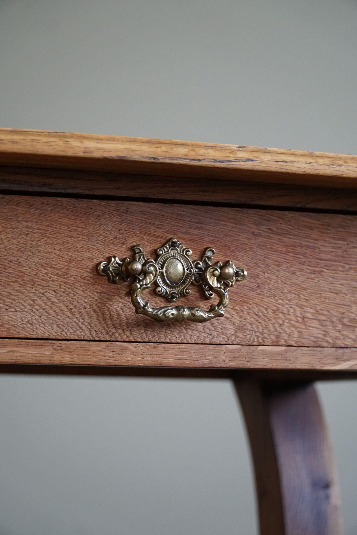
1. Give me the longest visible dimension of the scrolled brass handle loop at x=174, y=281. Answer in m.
Roughly 0.12 metres
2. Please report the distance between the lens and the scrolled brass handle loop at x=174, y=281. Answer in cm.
Roughly 66 centimetres
